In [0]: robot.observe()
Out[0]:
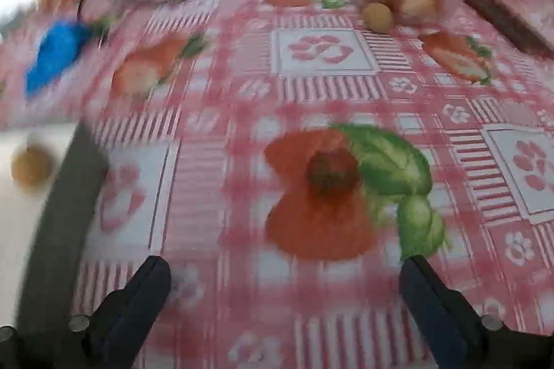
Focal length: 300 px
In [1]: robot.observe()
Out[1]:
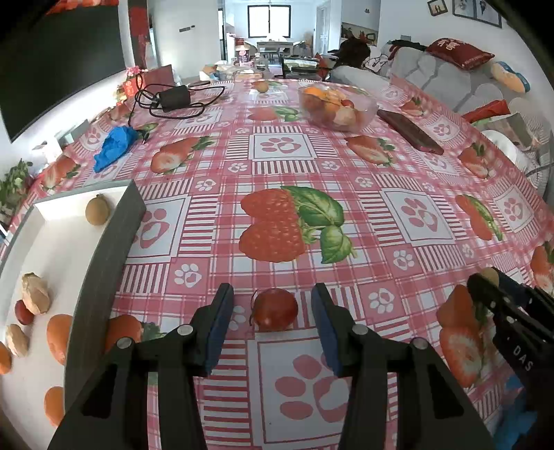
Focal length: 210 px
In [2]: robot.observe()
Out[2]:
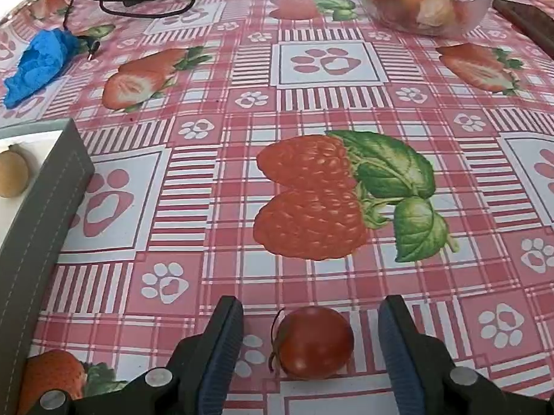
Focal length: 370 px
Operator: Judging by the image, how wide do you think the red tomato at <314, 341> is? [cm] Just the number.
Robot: 2.5
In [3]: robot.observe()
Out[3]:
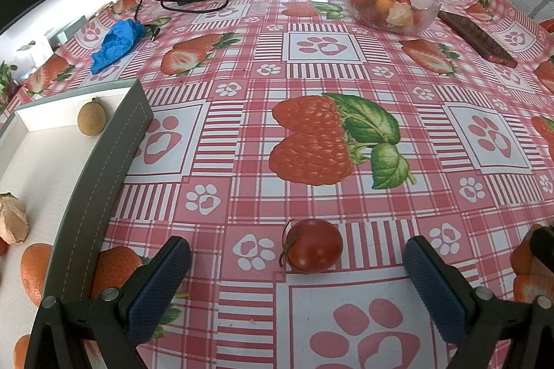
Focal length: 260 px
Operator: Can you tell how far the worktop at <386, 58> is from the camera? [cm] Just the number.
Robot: 21.9
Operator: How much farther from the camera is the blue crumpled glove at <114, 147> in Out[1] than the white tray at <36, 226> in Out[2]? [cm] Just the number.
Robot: 12.4
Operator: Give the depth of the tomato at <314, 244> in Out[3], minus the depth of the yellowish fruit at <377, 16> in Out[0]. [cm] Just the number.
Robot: -12.0
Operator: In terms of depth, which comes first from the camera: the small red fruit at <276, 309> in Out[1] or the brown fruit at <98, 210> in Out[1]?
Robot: small red fruit
